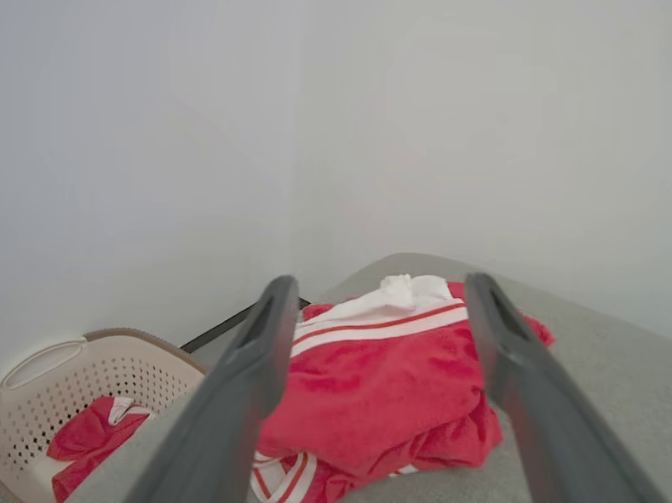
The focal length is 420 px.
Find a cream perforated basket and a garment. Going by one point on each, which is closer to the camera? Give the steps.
Cream perforated basket: at (119, 362), depth: about 66.5 cm
Garment: at (384, 415), depth: about 22.6 cm
Comparison: 22.6 < 66.5
Answer: garment
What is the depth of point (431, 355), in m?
0.25
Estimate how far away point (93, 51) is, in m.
0.50
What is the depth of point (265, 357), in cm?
7.5
